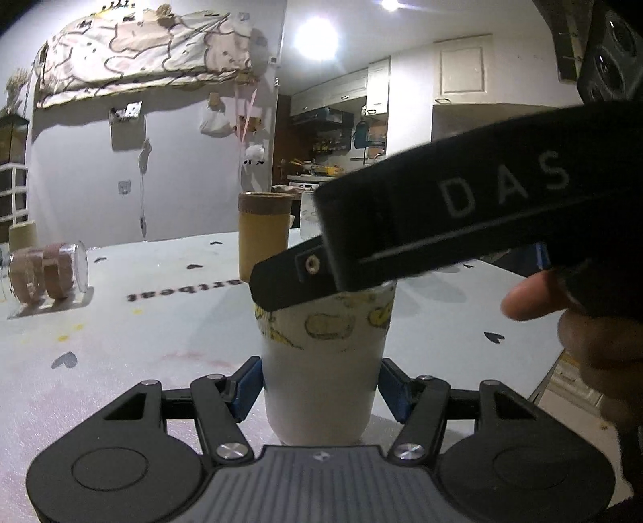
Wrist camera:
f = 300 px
depth of point (283, 52)	72.8 in
viewer distance to point (336, 400)	4.4 in
proximity winner point (170, 291) vs point (394, 50)	Point (170, 291)
estimated depth of point (272, 378)	4.6 in
closest between point (524, 368) and point (312, 397)	Point (312, 397)
point (283, 52)–point (170, 291) distance	97.1 in
